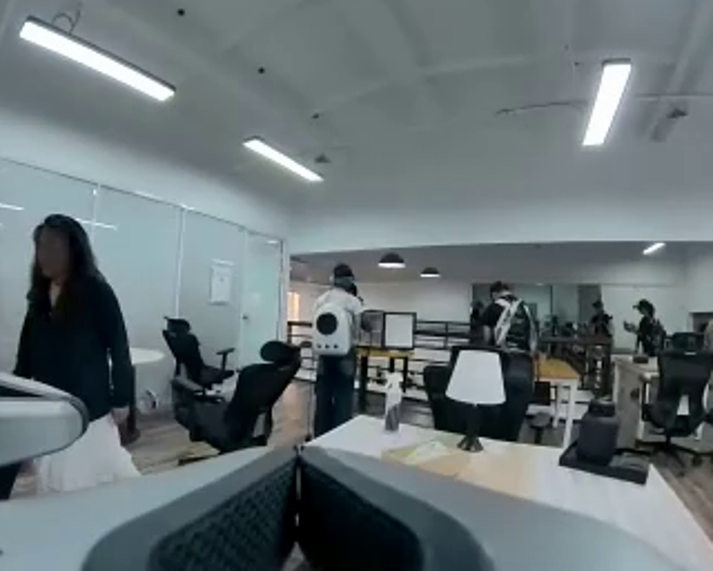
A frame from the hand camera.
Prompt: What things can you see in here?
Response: I can see people, office chairs, desks, a spray bottle, backpacks, a table lamp and ceiling lights.

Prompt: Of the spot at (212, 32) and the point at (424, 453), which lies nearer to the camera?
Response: The point at (424, 453).

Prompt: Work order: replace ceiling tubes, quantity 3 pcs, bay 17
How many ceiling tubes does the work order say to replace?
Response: The work order says to replace 3 pcs.

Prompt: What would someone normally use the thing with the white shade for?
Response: It's a lamp, normally used to light up a desk or table.

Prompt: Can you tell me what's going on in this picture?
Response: Several people are standing or walking around a bright office with desks and black chairs, and some of them are wearing backpacks.

